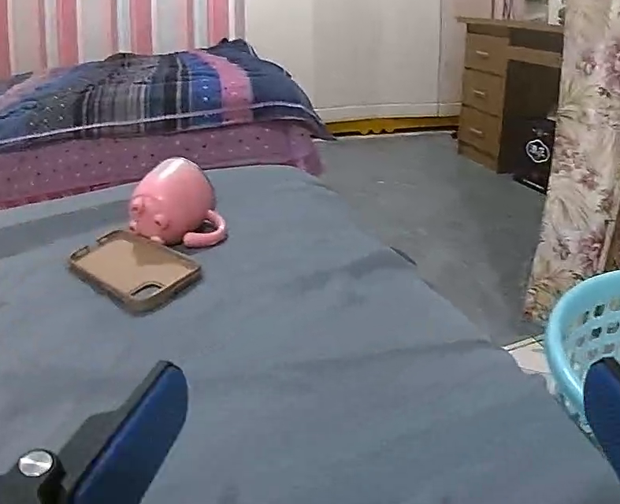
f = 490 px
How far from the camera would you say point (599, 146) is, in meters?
0.779m
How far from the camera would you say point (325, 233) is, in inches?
19.1in
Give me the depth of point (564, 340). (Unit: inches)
13.1in
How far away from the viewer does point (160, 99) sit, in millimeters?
1284mm
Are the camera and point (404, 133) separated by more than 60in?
yes
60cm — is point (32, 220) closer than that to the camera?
yes
